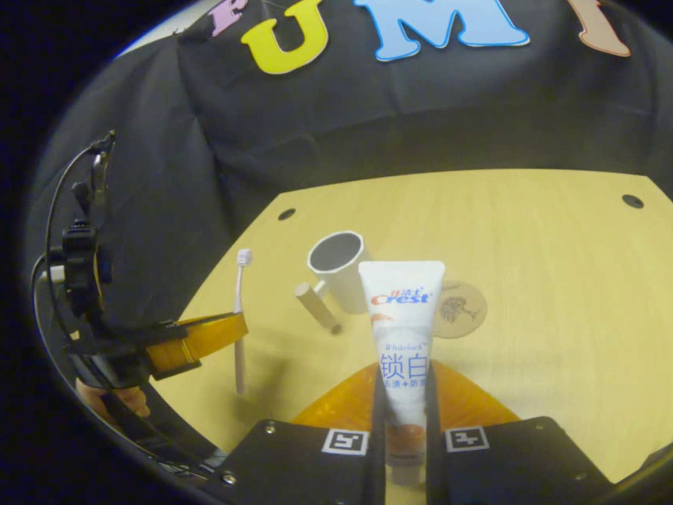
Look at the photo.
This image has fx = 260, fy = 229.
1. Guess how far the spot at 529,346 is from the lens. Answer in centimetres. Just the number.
19.2
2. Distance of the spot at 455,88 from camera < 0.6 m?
yes
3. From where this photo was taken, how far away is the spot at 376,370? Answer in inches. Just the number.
4.8
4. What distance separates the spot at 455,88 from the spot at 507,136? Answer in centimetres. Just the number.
16.6
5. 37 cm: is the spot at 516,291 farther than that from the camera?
no
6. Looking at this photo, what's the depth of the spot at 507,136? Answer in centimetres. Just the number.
40.1
